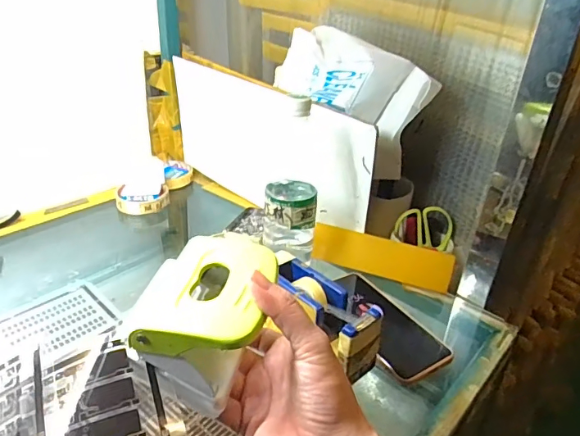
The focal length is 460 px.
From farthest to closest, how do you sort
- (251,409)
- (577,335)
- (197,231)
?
1. (577,335)
2. (197,231)
3. (251,409)

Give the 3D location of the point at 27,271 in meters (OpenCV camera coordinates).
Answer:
(-0.428, 0.087, 0.745)

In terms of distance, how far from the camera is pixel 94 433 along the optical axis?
0.792 ft

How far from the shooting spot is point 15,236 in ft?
2.268

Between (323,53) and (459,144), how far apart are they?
22.5cm

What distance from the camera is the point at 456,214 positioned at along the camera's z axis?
0.645m

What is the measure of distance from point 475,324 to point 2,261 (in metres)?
0.673

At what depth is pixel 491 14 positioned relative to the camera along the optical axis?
21.24 inches

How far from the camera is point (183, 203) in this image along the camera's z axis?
3.086 feet

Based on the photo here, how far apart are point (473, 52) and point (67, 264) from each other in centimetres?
71.9

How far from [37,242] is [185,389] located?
22.70 inches

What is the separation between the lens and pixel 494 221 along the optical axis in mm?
517

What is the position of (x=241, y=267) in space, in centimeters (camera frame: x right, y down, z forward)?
(-3.3, 3.3, 30.5)

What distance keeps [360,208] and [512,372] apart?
1.998 feet

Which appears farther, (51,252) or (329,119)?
(51,252)

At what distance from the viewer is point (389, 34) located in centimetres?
66.4

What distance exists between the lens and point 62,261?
0.789 meters

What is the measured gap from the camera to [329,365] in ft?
0.878

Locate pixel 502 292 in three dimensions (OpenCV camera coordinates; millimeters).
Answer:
(283, 99, 608)

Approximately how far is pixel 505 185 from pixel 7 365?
477 mm

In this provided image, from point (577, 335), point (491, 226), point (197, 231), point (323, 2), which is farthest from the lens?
point (577, 335)

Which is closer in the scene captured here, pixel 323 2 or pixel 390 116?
pixel 390 116

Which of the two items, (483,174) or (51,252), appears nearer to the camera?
(483,174)
